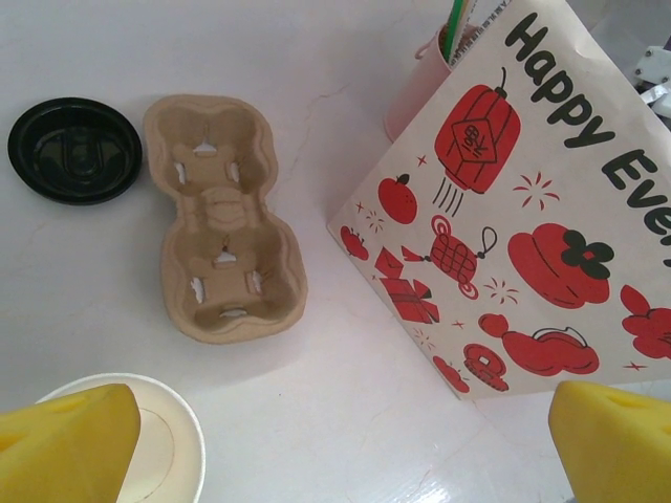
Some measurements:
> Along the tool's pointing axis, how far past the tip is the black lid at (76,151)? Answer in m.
0.265
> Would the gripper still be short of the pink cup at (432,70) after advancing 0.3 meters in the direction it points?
Yes
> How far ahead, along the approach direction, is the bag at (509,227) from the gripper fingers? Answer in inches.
6.3
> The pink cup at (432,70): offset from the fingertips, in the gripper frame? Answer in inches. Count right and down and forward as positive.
(3.4, -2.3, 14.0)
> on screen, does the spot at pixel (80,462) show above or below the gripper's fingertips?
Below
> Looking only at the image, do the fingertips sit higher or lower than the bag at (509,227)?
Lower
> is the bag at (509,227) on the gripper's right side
Yes
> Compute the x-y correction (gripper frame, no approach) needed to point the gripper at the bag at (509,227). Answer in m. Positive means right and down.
(0.101, 0.023)
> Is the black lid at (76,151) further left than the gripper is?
Yes
